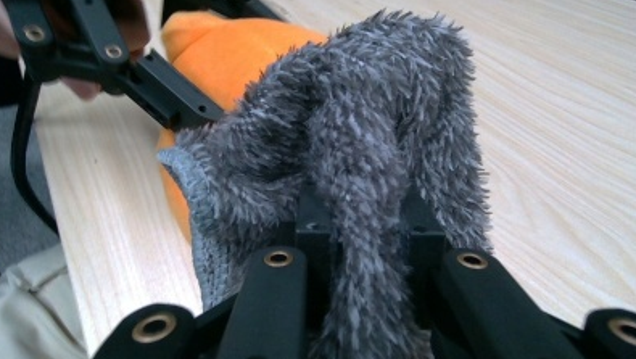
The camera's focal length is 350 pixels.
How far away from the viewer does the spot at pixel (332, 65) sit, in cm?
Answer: Around 8.7 cm.
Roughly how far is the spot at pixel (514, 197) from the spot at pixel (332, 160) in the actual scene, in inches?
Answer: It's about 7.2 in.
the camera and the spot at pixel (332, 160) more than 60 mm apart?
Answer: Yes
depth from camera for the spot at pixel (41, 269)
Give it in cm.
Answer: Estimated at 30.3 cm.
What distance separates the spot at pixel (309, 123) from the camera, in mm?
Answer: Looks like 92 mm.
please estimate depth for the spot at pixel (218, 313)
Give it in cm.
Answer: Roughly 6.8 cm from the viewpoint.
